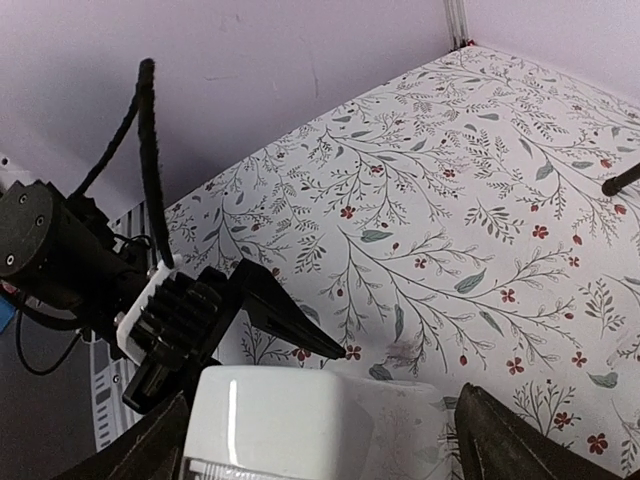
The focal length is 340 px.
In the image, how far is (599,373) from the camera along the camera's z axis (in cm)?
18.5

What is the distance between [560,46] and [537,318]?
0.50 meters

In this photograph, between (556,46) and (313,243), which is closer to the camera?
(313,243)

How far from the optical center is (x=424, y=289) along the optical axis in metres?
0.29

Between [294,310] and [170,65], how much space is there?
465 millimetres

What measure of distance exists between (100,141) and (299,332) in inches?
19.48

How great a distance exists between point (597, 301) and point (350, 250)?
24.3 centimetres

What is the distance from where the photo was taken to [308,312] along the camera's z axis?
314 millimetres

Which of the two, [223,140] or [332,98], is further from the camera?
[332,98]

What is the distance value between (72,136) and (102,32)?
177mm

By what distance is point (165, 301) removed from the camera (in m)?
0.12

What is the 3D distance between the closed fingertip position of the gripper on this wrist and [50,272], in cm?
15.4

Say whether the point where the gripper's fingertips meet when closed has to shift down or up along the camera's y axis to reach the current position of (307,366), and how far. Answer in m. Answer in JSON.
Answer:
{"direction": "down", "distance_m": 0.057}

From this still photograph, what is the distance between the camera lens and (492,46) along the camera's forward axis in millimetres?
568

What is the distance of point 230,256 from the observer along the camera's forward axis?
0.40 metres

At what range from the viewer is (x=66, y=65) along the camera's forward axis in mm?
374

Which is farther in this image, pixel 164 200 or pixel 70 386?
pixel 164 200

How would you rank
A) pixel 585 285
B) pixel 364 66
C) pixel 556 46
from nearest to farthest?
1. pixel 585 285
2. pixel 556 46
3. pixel 364 66

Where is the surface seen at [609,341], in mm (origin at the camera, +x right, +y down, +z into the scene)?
(230, 82, 195)

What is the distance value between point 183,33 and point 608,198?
2.009 feet

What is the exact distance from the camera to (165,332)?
11.3 cm

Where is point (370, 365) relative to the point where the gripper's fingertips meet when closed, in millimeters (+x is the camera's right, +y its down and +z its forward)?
(39, 51, 168)

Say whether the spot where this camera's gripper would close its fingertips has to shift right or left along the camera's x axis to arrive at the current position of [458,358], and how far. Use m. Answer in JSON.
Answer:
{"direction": "right", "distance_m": 0.106}

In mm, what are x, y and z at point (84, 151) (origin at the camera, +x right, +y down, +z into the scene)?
(-399, -146, 466)

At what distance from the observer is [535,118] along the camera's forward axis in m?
0.38

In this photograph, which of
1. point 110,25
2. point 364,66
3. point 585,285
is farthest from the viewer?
point 364,66

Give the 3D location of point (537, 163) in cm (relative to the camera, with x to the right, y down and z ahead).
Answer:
(25.0, -8.6, 33.3)
